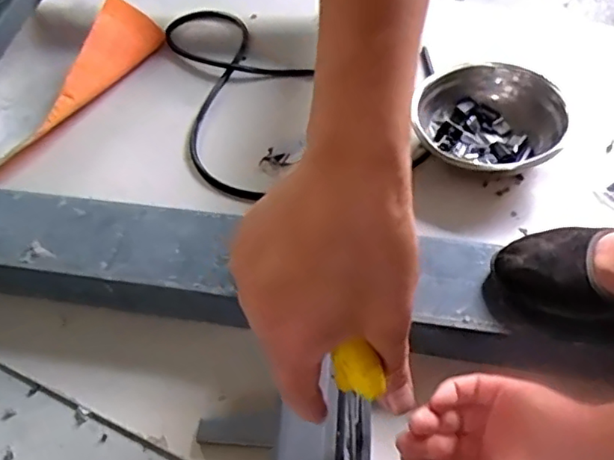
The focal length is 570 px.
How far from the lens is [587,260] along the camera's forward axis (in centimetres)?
48.3

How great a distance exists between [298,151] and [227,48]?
0.256m

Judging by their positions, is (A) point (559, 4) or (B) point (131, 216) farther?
(A) point (559, 4)

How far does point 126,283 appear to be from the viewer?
540 mm

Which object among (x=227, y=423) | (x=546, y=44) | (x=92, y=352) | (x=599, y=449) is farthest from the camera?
(x=546, y=44)

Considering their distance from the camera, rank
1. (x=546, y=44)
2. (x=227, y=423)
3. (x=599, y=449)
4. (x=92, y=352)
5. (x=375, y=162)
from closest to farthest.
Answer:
(x=375, y=162) → (x=599, y=449) → (x=227, y=423) → (x=92, y=352) → (x=546, y=44)

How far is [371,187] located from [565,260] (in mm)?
328

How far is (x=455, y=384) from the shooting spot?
38.0 centimetres

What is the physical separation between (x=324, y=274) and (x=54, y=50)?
0.846m

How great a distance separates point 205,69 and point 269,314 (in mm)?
705

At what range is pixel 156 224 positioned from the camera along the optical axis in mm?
591

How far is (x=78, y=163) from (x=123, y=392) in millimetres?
361

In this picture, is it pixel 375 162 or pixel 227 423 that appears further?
pixel 227 423

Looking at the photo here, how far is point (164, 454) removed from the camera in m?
0.495

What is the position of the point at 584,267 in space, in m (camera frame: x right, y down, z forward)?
(0.230, 0.032, 0.479)

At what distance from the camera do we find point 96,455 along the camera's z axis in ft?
1.628

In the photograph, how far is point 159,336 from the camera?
22.14 inches

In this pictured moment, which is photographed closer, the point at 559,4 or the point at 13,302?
the point at 13,302

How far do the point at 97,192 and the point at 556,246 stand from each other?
56.5 cm

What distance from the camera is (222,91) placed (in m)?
0.826

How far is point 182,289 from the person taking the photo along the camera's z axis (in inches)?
21.09

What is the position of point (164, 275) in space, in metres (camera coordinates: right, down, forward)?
(-0.136, 0.043, 0.543)

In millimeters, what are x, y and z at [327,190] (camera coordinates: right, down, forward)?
(8, -16, 229)
